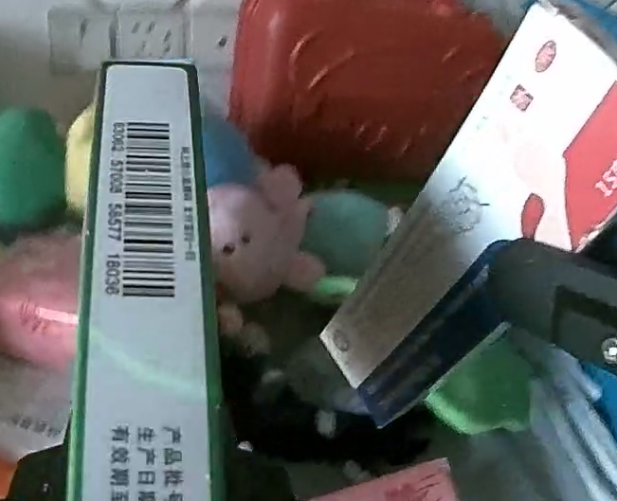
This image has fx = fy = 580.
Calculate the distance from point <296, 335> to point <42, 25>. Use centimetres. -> Close to 44.0 cm.
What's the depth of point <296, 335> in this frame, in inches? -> 16.4 in.
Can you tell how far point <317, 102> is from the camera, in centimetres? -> That's 55.4 cm.
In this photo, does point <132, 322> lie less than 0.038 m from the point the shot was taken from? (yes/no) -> no
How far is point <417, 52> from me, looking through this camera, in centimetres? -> Roughly 54.7 cm.
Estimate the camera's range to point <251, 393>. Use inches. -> Somewhere near 15.0 in.
